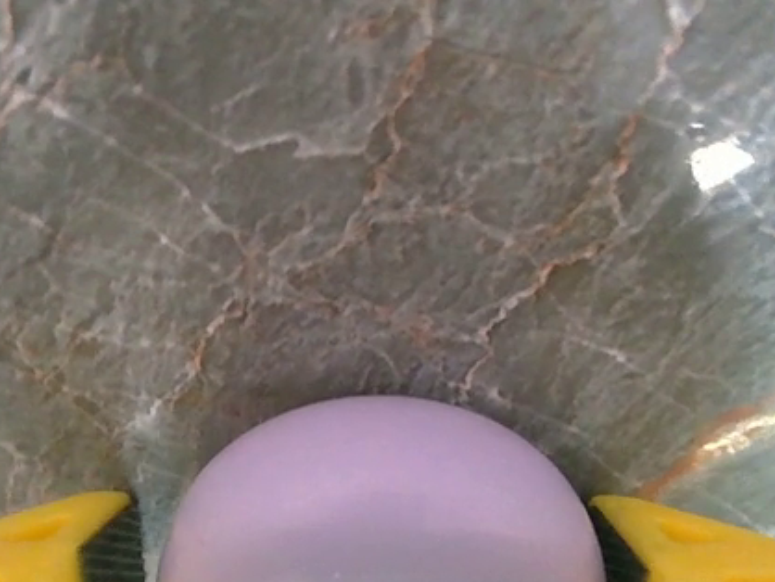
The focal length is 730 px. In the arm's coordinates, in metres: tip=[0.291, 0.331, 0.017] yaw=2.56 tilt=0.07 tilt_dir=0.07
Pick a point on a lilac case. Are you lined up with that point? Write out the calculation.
Lilac case: pixel (382, 547)
Going straight down, the gripper lands at: (360, 526)
Error right in the image: about 0.004 m
Error up in the image: about 0.011 m, after correcting for the viewing angle (in raw pixels, the point is below the landing spot)
Image right, in the arm's axes = (cos(yaw), sin(yaw)) = (cos(2.56), sin(2.56)) = (-0.836, 0.549)
Image up, in the arm's axes = (-sin(yaw), cos(yaw)) = (-0.549, -0.836)
Move = error right * image right + error up * image up = 0.004 * (-0.836, 0.549) + 0.011 * (-0.549, -0.836) = (-0.009, -0.007) m
New position = tip + move = (0.291, 0.331) + (-0.009, -0.007) = (0.282, 0.324) m
Length of the move = sqrt((-0.009)^2 + (-0.007)^2) = 0.011 m
Lined up (within 0.02 m)? 0.011 < 0.02, so yes
